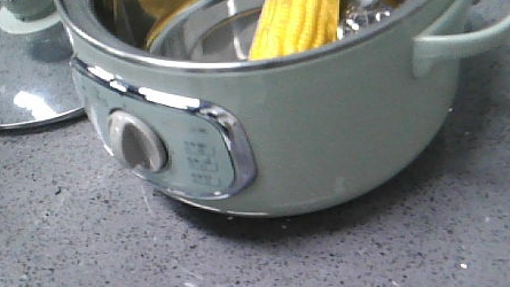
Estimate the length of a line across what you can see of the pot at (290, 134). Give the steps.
Physical size ≈ 21.4 cm
Edge pixels: (73, 78), (457, 78)
Size in pixels = 457 - 73 = 384 px
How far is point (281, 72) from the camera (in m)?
0.252
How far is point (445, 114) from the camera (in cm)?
34.0
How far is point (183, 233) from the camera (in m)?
0.364
